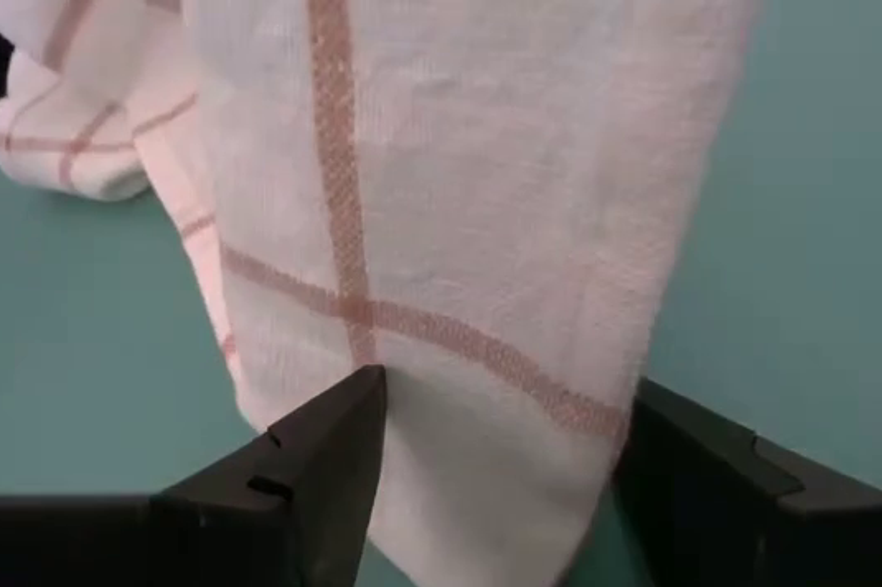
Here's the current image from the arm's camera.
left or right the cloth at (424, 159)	Left.
